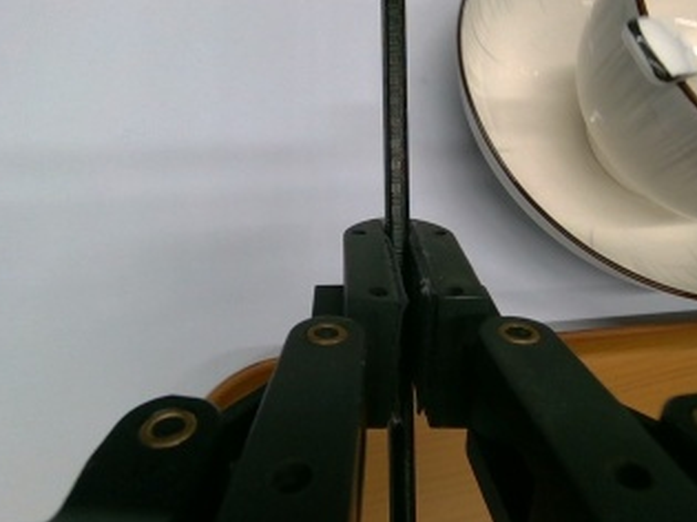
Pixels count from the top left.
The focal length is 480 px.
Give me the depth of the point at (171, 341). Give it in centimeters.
~15.5 cm
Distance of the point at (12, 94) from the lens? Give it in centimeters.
~16.9 cm
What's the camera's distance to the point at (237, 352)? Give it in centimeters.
~15.8 cm
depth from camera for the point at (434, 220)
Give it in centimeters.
~18.6 cm
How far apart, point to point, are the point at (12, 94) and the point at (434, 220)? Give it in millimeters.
~157 mm
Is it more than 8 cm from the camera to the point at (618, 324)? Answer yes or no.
yes
